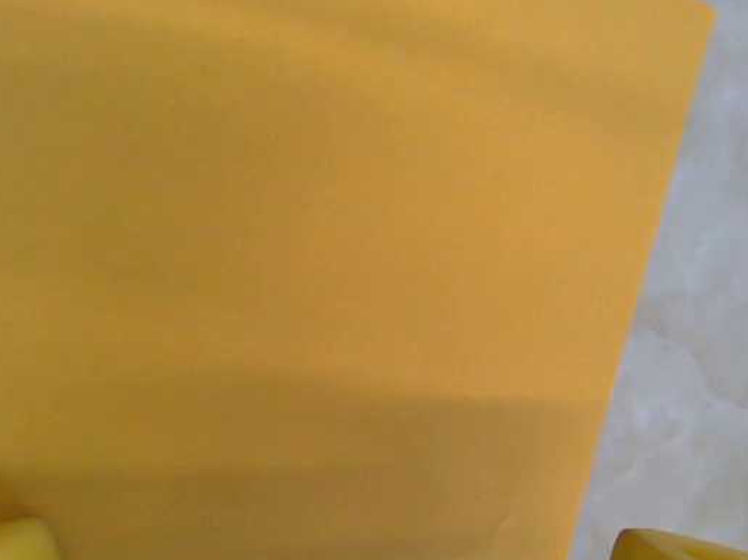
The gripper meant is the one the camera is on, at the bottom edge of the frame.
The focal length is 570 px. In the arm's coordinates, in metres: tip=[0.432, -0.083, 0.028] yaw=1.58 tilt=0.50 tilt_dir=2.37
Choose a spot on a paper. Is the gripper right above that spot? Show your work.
Paper: pixel (257, 285)
Going straight down, the gripper lands at: (305, 522)
Error right in the picture ≈ -0.009 m
Error up in the picture ≈ 0.044 m
Picture right, in the arm's axes = (cos(yaw), sin(yaw)) = (cos(1.58), sin(1.58)) = (-0.009, 1.000)
Picture up, in the arm's axes = (-sin(yaw), cos(yaw)) = (-1.000, -0.009)
Move = error right × picture right + error up × picture up = -0.009 × (-0.009, 1.000) + 0.044 × (-1.000, -0.009) = (-0.044, -0.009) m
Target = tip + move = (0.432, -0.083) + (-0.044, -0.009) = (0.388, -0.092) m
Distance to move = √((-0.044)² + (-0.009)²) = 0.045 m
Lined up (within 0.02 m)? 0.045 ≥ 0.02, so no
